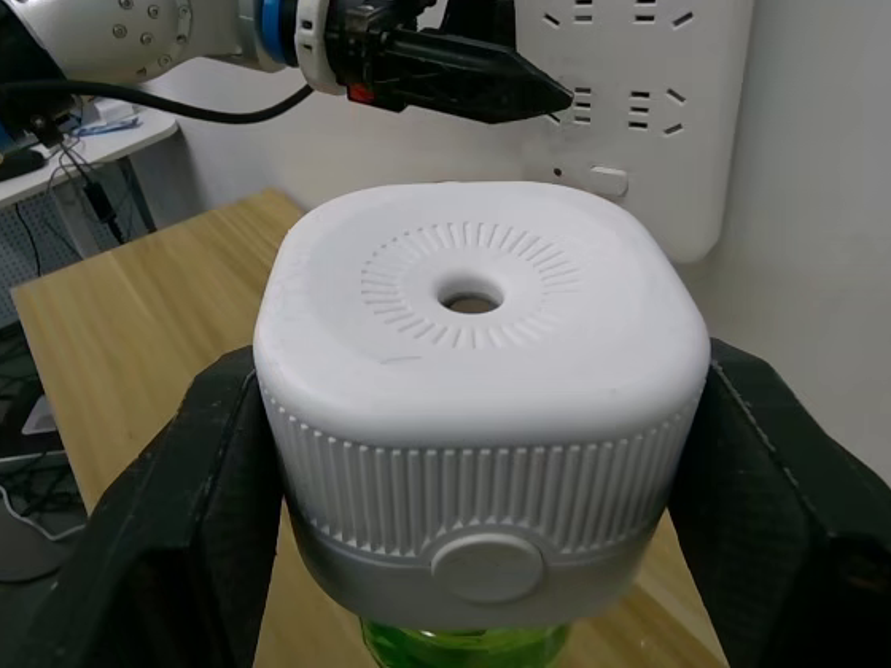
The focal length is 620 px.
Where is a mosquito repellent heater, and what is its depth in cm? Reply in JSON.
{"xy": [476, 398], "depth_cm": 6.3}
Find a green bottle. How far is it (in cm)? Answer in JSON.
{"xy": [462, 643], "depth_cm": 8.4}
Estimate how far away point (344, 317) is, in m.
0.075
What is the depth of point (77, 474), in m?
0.425
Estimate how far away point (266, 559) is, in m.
0.076
